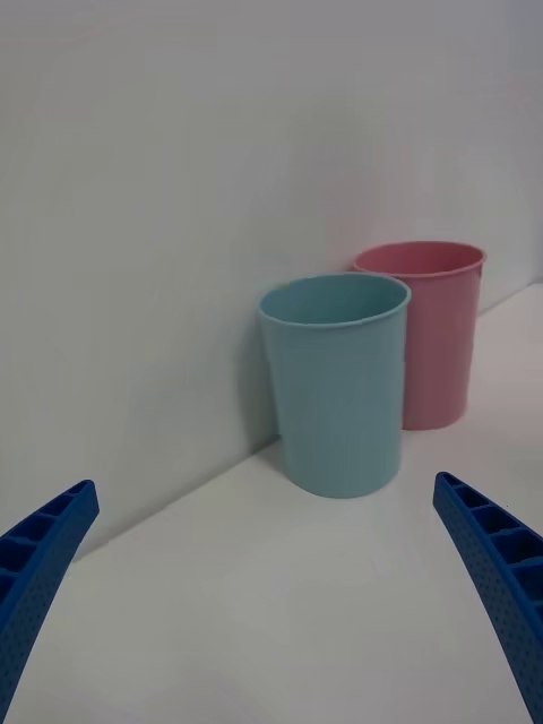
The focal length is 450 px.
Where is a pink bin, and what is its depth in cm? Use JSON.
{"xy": [441, 312], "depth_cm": 53.9}
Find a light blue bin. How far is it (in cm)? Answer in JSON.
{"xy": [336, 363], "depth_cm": 43.8}
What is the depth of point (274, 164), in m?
0.493
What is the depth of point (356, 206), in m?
0.590
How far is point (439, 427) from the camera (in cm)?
61.2
